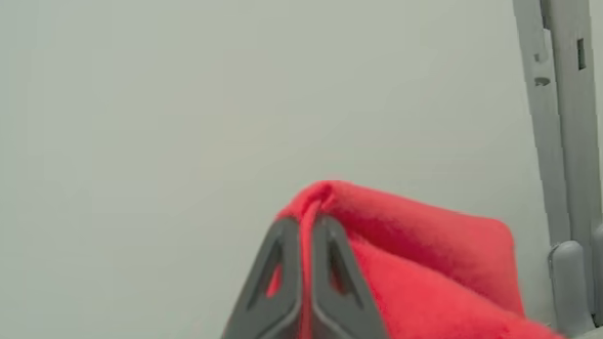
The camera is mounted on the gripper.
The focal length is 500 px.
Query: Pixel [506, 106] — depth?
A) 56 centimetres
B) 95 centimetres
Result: A
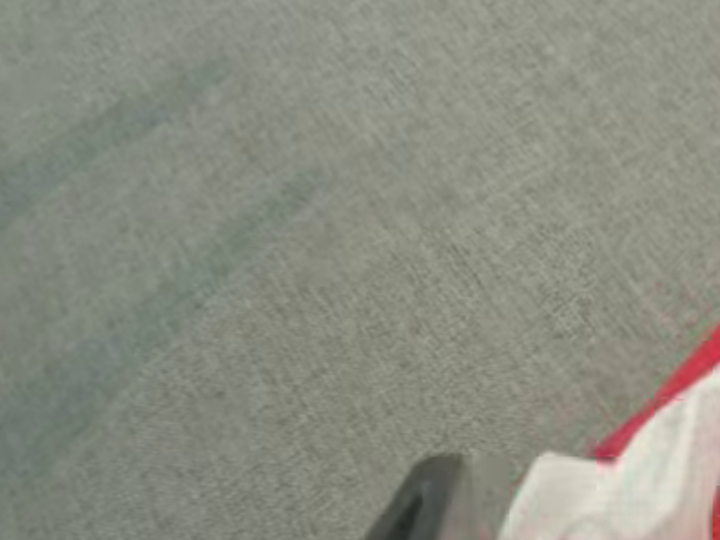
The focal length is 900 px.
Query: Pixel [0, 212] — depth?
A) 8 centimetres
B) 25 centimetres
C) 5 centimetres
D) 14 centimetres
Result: B
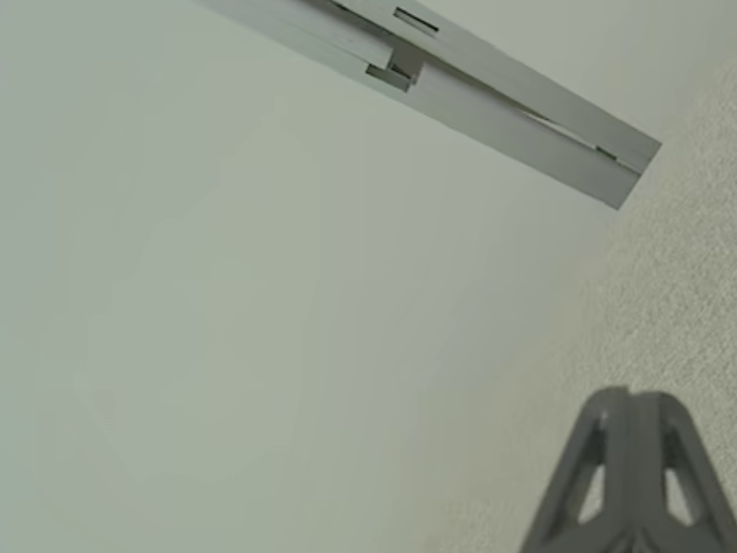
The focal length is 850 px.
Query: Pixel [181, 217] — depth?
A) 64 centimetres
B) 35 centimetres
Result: A
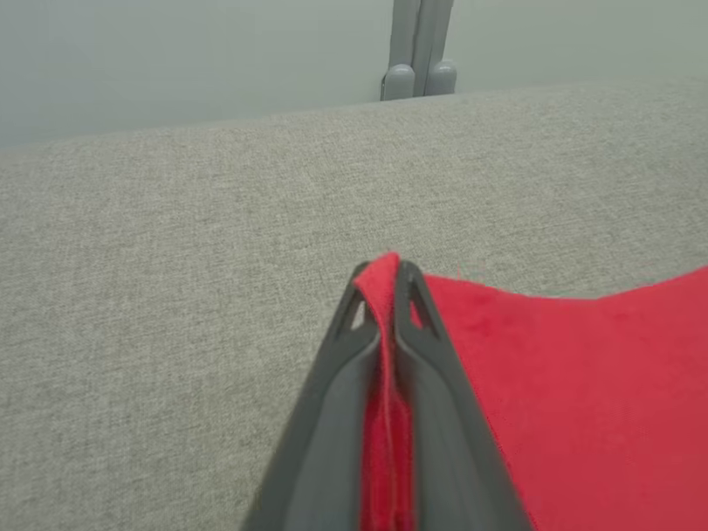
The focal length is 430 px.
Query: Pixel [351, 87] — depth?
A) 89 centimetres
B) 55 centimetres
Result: B
